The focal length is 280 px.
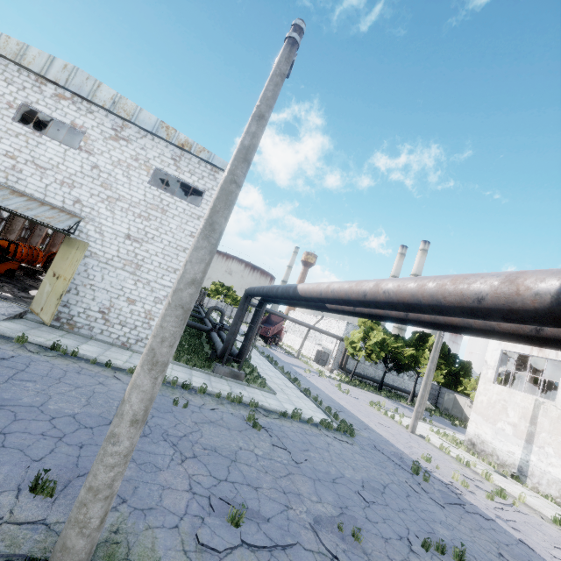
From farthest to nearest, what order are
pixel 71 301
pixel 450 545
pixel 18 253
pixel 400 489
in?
pixel 18 253, pixel 71 301, pixel 400 489, pixel 450 545

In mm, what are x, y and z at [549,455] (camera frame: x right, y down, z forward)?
(15834, 10306, 16531)

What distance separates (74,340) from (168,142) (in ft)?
36.5

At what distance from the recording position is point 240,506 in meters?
5.95

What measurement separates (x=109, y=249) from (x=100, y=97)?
7.72 metres

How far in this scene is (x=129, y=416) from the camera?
3.79 metres

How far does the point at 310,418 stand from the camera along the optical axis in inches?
537

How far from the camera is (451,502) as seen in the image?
1027cm

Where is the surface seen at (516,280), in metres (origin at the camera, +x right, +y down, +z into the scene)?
(2.42, 0.00, 2.88)

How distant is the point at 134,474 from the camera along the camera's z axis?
5777 millimetres

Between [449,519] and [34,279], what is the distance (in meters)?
29.1

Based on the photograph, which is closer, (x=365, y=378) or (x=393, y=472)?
(x=393, y=472)

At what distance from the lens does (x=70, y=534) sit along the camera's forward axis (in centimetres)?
357

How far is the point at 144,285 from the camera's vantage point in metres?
14.9

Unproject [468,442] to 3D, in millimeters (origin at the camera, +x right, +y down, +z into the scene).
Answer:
(13867, 11928, 20688)

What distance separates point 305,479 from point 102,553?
18.3 feet

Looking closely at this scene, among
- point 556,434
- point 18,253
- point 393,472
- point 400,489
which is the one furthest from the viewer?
point 18,253

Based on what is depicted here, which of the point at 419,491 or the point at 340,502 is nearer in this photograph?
the point at 340,502

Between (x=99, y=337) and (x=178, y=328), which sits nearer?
(x=178, y=328)

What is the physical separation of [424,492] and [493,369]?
15.0 metres

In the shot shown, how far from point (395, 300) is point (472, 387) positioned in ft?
146

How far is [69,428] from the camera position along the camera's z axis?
6461 millimetres

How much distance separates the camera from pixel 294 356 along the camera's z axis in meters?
44.3
